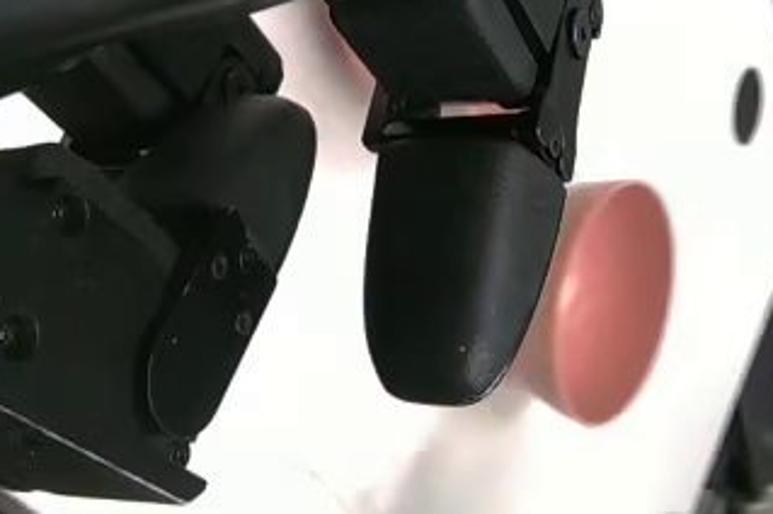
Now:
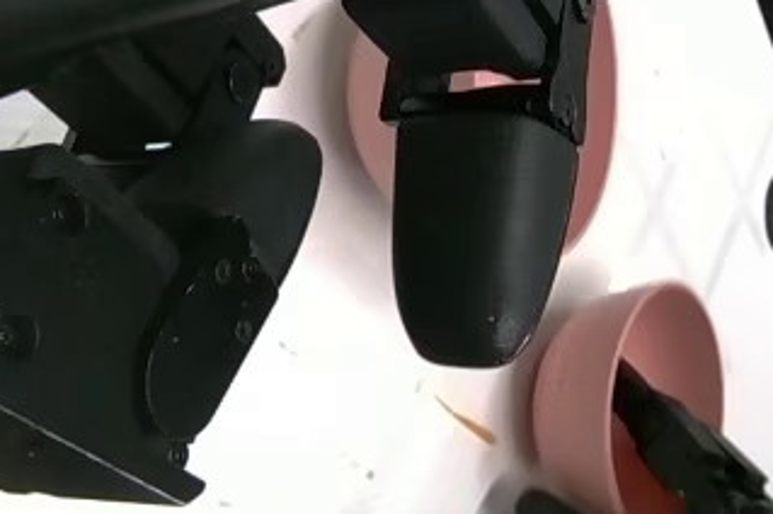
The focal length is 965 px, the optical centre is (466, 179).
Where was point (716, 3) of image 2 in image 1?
out of view
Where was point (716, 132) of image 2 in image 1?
[693, 23]
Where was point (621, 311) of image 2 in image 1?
[583, 209]
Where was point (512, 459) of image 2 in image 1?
hidden
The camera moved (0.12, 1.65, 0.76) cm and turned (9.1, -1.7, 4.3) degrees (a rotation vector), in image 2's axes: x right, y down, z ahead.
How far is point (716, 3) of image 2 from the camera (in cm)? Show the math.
Same point in image 1: out of view, so can't triangulate
Depth ≈ 61.6 cm
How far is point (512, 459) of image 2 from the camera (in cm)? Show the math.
Same point in image 1: hidden, so can't triangulate
Depth ≈ 42.8 cm
